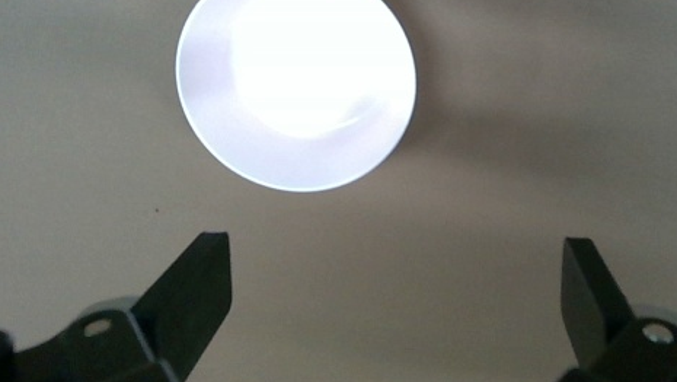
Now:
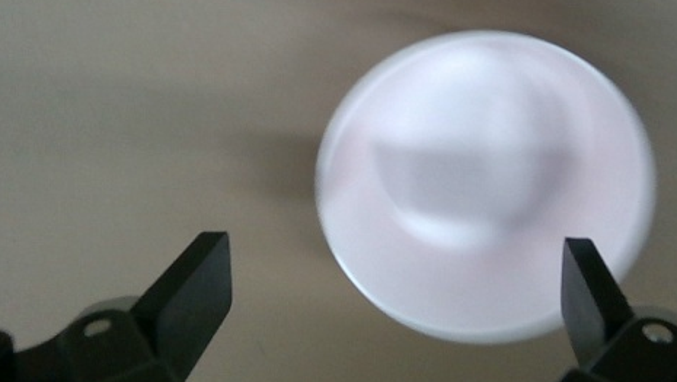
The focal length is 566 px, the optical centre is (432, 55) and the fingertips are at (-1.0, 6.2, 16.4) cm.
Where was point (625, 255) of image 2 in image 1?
[401, 135]
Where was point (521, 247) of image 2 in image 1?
[347, 134]
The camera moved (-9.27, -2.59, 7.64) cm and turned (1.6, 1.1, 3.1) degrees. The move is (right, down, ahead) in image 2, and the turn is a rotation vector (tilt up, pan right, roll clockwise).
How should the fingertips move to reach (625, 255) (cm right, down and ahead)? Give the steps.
In image 1: (401, 135)
Lens distortion: small
Without the rotation = (401, 135) rotated by (-1.6, -1.1, -3.1) degrees = (395, 153)
Disparity in x = 395 - 625 = -230 px
Pixels from centre = 395 - 432 = -37 px
Depth = (focal length * move right - pixels from centre * move ahead) / disparity = (566 * (-9.27) - (-37) * 7.64) / (-230) = (-5246.82 - (-282.68)) / (-230) = -4964.14 / (-230) = 21.6 cm
Right of the camera = (x - centre x) * depth / focal length = (625 - 432) * 21.6 / 566 = 7.4 cm
Down from the camera = (y - centre y) * depth / focal length = (255 - 55) * 21.6 / 566 = 7.6 cm
Offset = (right, down, depth) - fingertips = (7.4, 7.6, 21.6) - (-1.0, 6.2, 16.4) = (8.4, 1.4, 5.2) cm
Is that point where the fingertips would close? no
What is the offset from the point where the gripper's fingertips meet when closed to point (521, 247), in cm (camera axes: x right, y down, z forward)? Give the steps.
In image 1: (347, 134)
Lens distortion: small
Without the rotation = (347, 134) rotated by (-1.6, -1.1, -3.1) degrees = (340, 155)
Disparity in x = 340 - 521 = -181 px
Pixels from centre = 340 - 432 = -92 px
Depth = (focal length * move right - pixels from centre * move ahead) / disparity = (566 * (-9.27) - (-92) * 7.64) / (-181) = (-5246.82 - (-702.88)) / (-181) = -4543.94 / (-181) = 25.1 cm
Right of the camera = (x - centre x) * depth / focal length = (521 - 432) * 25.1 / 566 = 3.9 cm
Down from the camera = (y - centre y) * depth / focal length = (247 - 55) * 25.1 / 566 = 8.5 cm
Offset = (right, down, depth) - fingertips = (3.9, 8.5, 25.1) - (-1.0, 6.2, 16.4) = (4.9, 2.3, 8.7) cm
Is that point where the fingertips would close? no
